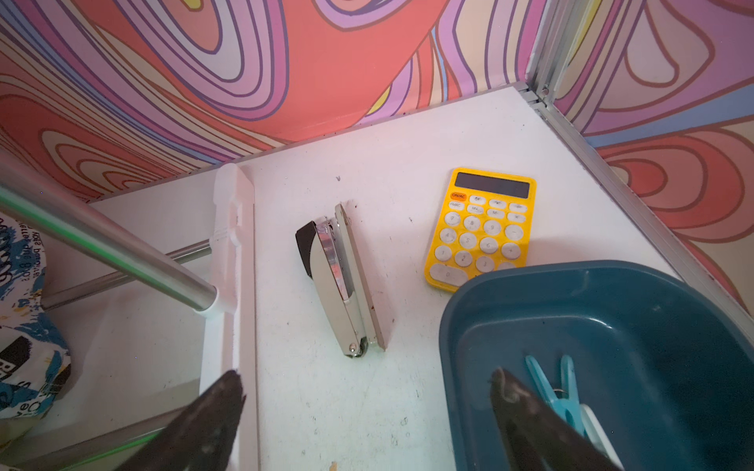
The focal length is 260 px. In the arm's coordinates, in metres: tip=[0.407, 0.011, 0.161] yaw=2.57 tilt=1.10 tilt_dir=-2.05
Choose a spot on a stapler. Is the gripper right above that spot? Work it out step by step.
Stapler: at (342, 281)
Going straight down, the gripper lands at: (396, 416)
Error right in the image ≈ -0.044 m
Error up in the image ≈ 0.101 m
Image right, in the arm's axes = (cos(yaw), sin(yaw)) = (cos(2.57), sin(2.57)) = (-0.841, 0.541)
Image up, in the arm's axes = (-sin(yaw), cos(yaw)) = (-0.541, -0.841)
Move = error right × image right + error up × image up = -0.044 × (-0.841, 0.541) + 0.101 × (-0.541, -0.841) = (-0.018, -0.109) m
Target = tip + move = (0.407, 0.011) + (-0.018, -0.109) = (0.389, -0.098) m
Distance to move = √((-0.018)² + (-0.109)²) = 0.110 m
Lined up (within 0.02 m)? 0.110 ≥ 0.02, so no
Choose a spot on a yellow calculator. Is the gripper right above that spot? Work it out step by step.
Yellow calculator: at (481, 229)
Going straight down, the gripper lands at: (396, 416)
Error right in the image ≈ 0.098 m
Error up in the image ≈ 0.150 m
Image right, in the arm's axes = (cos(yaw), sin(yaw)) = (cos(2.57), sin(2.57)) = (-0.841, 0.541)
Image up, in the arm's axes = (-sin(yaw), cos(yaw)) = (-0.541, -0.841)
Move = error right × image right + error up × image up = 0.098 × (-0.841, 0.541) + 0.150 × (-0.541, -0.841) = (-0.164, -0.073) m
Target = tip + move = (0.407, 0.011) + (-0.164, -0.073) = (0.243, -0.062) m
Distance to move = √((-0.164)² + (-0.073)²) = 0.180 m
Lined up (within 0.02 m)? 0.180 ≥ 0.02, so no
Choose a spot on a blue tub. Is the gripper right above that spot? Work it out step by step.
Blue tub: at (612, 294)
Going straight down, the gripper lands at: (396, 416)
Error right in the image ≈ 0.168 m
Error up in the image ≈ 0.069 m
Image right, in the arm's axes = (cos(yaw), sin(yaw)) = (cos(2.57), sin(2.57)) = (-0.841, 0.541)
Image up, in the arm's axes = (-sin(yaw), cos(yaw)) = (-0.541, -0.841)
Move = error right × image right + error up × image up = 0.168 × (-0.841, 0.541) + 0.069 × (-0.541, -0.841) = (-0.179, 0.033) m
Target = tip + move = (0.407, 0.011) + (-0.179, 0.033) = (0.228, 0.044) m
Distance to move = √((-0.179)² + 0.033²) = 0.182 m
Lined up (within 0.02 m)? 0.182 ≥ 0.02, so no
